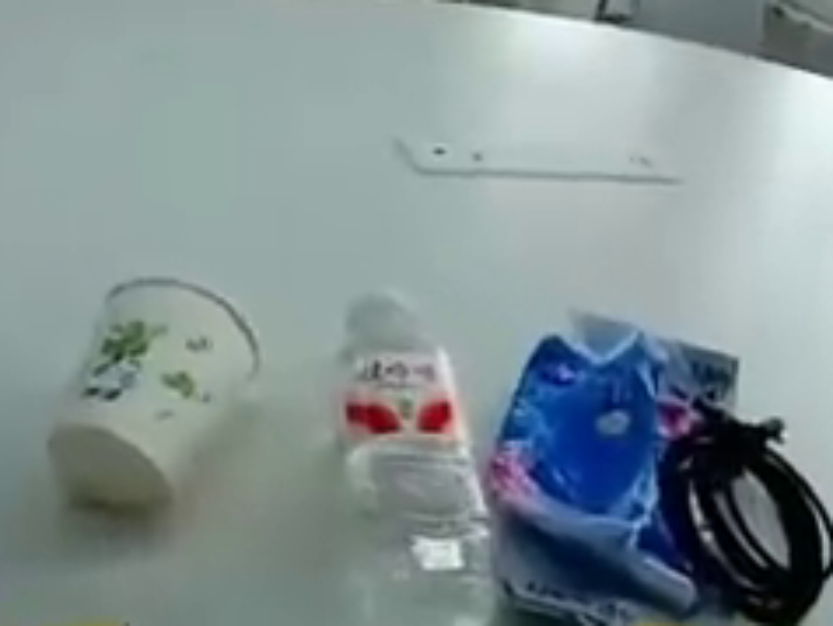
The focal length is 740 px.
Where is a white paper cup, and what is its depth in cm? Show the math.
Pixel: (169, 365)
Opposite edges: (112, 504), (201, 287)
Size in the image = sqrt((201 - 112)^2 + (504 - 287)^2) = 235 px
Real size ≈ 9.4 cm
Distance from the camera = focal length * real size / size in the image = 740 * 9.4 / 235 = 29.6 cm
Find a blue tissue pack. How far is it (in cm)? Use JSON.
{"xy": [607, 393], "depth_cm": 35.4}
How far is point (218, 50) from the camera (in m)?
0.737
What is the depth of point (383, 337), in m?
0.328
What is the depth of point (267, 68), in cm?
71.3
